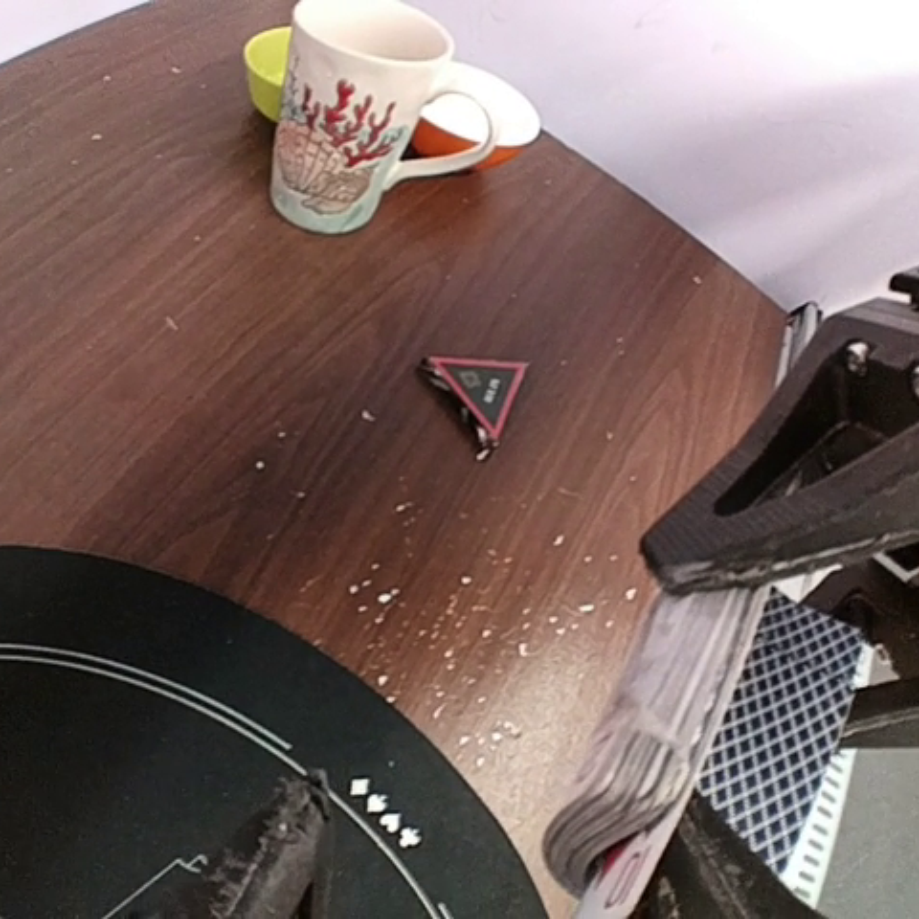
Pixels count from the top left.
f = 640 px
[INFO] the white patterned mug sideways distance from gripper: 6.1 centimetres left
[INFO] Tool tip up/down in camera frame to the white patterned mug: Up
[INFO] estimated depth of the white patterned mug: 27.7 centimetres
